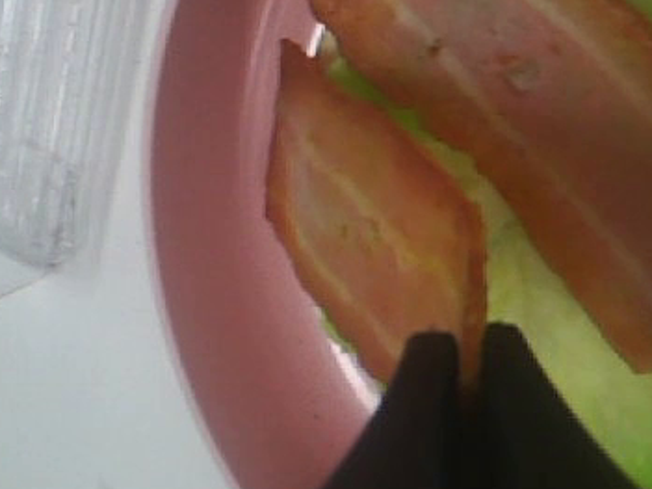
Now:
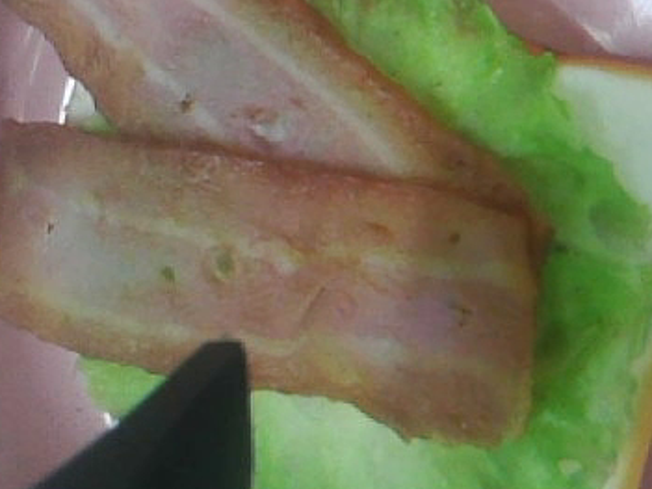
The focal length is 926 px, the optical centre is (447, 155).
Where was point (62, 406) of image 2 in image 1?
[288, 336]
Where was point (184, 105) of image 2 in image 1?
[433, 50]
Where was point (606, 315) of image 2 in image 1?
out of view
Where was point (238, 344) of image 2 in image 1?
on the gripper
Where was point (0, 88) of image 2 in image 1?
[251, 28]
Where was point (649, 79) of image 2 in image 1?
out of view
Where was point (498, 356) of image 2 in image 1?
out of view
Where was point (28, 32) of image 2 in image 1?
out of view
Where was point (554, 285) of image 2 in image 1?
out of view
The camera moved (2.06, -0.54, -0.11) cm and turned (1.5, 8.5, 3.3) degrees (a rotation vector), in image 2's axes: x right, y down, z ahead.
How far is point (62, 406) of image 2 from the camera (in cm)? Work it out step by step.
Same point in image 1: (288, 336)
Lens distortion: small
Without the rotation = (288, 336) rotated by (-1.5, -8.5, -3.3) degrees = (153, 382)
Shift in x = 153 − 62 = 91 px
Pixels from centre = 153 − 447 = -294 px
Depth = (focal length × move right − pixels from centre × move ahead) ÷ shift = (926 × 2.06 − (-294) × (-0.11)) ÷ 91 = (1907.56 − 32.34) ÷ 91 = 1875.22 ÷ 91 = 20.6 cm
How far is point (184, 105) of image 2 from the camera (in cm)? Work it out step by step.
Same point in image 1: (433, 50)
Lens distortion: small
Without the rotation = (433, 50) rotated by (-1.5, -8.5, -3.3) degrees = (289, 78)
Shift in x = 289 − 184 = 105 px
Pixels from centre = 289 − 447 = -158 px
Depth = (focal length × move right − pixels from centre × move ahead) ÷ shift = (926 × 2.06 − (-158) × (-0.11)) ÷ 105 = (1907.56 − 17.38) ÷ 105 = 1890.18 ÷ 105 = 18.0 cm
